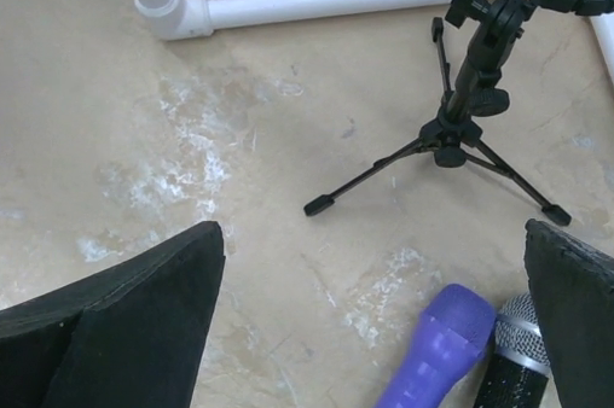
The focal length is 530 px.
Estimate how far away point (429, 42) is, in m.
0.45
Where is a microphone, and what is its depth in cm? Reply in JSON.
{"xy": [458, 315], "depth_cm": 33.9}
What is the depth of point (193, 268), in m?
0.12
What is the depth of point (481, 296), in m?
0.39
